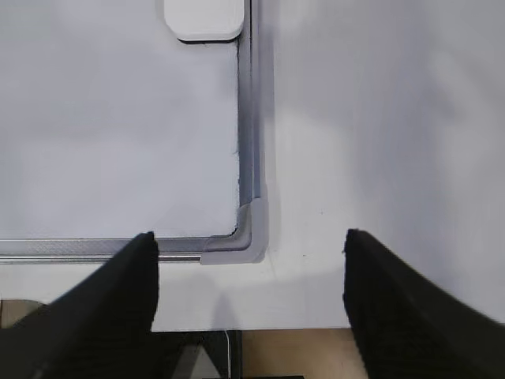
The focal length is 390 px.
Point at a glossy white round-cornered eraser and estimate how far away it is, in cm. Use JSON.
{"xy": [195, 20], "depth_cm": 29.6}
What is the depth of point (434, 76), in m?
0.33
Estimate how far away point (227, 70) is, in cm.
32.1
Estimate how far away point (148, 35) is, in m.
0.33
